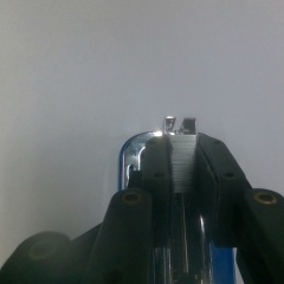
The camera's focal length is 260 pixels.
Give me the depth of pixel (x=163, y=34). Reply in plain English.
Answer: Looks like 0.186 m.
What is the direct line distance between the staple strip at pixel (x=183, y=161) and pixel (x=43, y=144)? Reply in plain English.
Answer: Approximately 0.094 m.
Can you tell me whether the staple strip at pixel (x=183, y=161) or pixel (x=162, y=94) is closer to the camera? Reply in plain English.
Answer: The staple strip at pixel (x=183, y=161) is closer to the camera.
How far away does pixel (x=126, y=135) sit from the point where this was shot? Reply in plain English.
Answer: The depth is 0.155 m.
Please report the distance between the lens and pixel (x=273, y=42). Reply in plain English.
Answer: Looks like 0.185 m.
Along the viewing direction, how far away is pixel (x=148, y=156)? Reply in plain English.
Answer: 0.087 m or so.
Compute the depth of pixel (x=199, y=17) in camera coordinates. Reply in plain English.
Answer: It's roughly 0.193 m from the lens.
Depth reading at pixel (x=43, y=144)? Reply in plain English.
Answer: 0.153 m or so.
